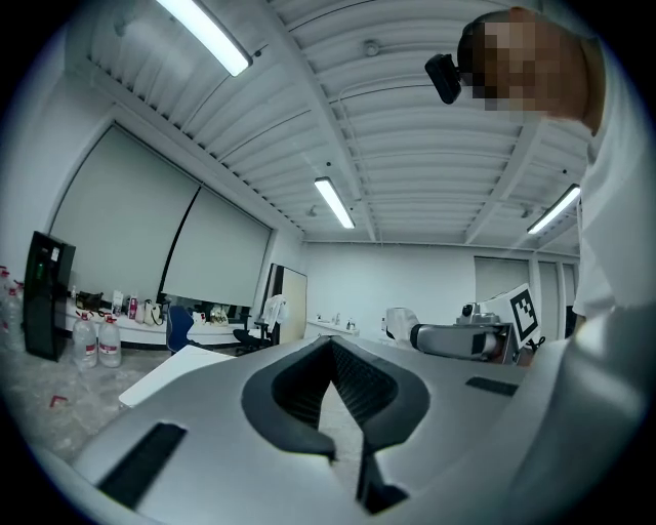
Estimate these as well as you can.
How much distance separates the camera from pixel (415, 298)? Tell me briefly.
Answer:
Roughly 9.5 ft.
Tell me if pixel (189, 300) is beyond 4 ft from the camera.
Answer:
Yes.
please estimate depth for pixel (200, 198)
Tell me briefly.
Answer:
6.8 ft or so.
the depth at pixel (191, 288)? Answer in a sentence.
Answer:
It's 6.7 ft away.
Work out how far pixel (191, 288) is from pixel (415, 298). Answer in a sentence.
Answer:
I get 13.6 ft.
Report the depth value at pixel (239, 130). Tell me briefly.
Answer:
Looks like 4.7 ft.
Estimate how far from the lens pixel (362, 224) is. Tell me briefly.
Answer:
Looks like 10.8 ft.
